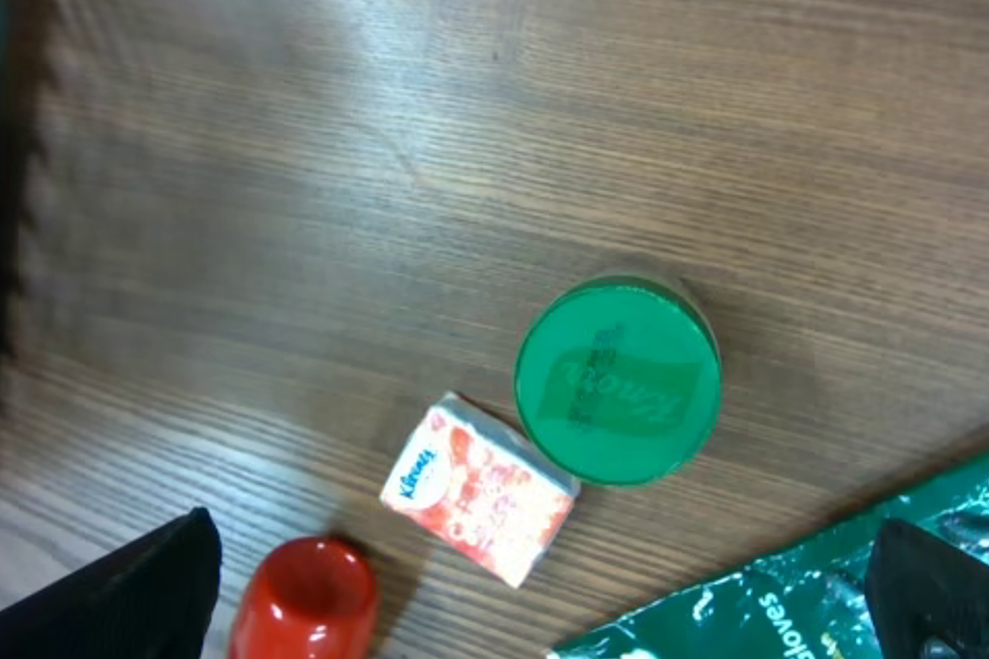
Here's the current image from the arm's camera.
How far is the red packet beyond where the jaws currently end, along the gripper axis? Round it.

16cm

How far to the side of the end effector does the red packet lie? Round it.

3cm to the left

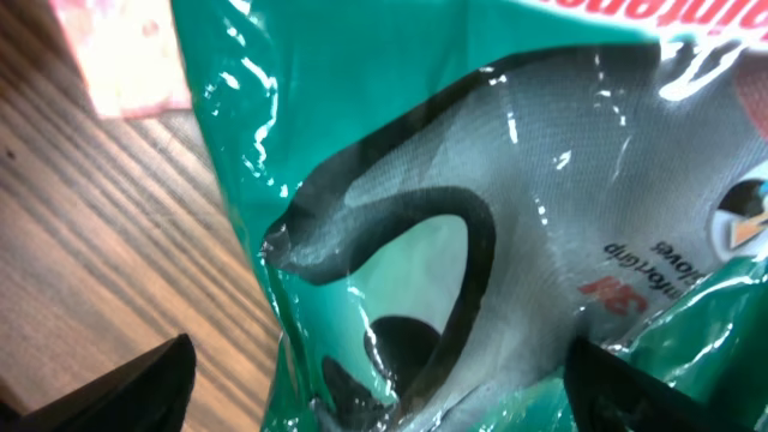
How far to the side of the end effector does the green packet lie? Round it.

4cm to the right

